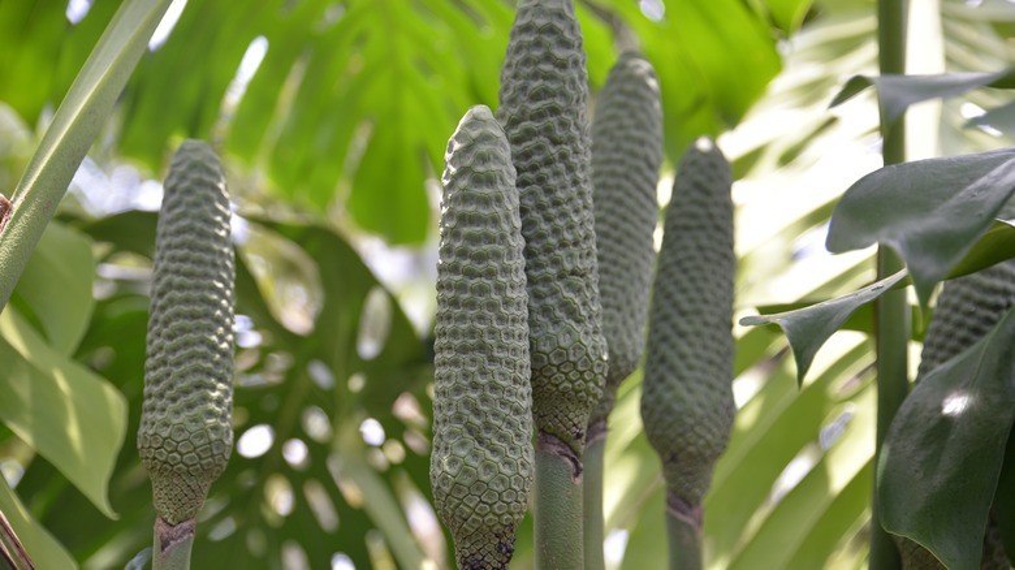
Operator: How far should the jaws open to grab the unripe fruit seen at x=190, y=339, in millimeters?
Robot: 50
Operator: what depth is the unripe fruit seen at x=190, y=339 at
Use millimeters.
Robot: 1092
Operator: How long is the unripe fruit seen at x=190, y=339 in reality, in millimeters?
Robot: 225
